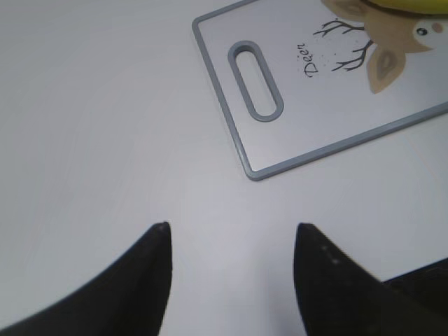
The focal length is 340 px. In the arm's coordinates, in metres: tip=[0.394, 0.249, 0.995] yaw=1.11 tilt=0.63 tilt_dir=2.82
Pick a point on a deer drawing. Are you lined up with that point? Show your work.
Deer drawing: pixel (399, 33)
Where the gripper would land if lowered straight down: (251, 252)
Offset right in the picture ~ 0.167 m
Offset up in the picture ~ 0.240 m
Picture right, in the arm's axes = (cos(yaw), sin(yaw)) = (cos(1.11), sin(1.11)) = (0.445, 0.896)
Picture up, in the arm's axes = (-sin(yaw), cos(yaw)) = (-0.896, 0.445)
Move = offset right * picture right + offset up * picture up = 0.167 * (0.445, 0.896) + 0.240 * (-0.896, 0.445) = (-0.141, 0.256) m
Goal = tip + move = (0.394, 0.249) + (-0.141, 0.256) = (0.253, 0.505) m
Distance to move = sqrt((-0.141)**2 + 0.256**2) = 0.292 m
Lined up (within 0.02 m)? 0.292 >= 0.02, so no
